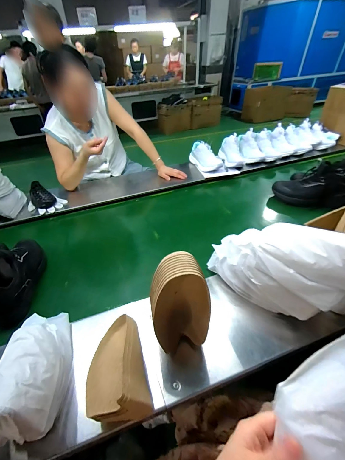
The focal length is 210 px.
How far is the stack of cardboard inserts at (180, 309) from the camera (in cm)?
45.2
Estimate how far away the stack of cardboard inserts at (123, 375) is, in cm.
42.5
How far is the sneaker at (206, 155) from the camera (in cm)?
115.7
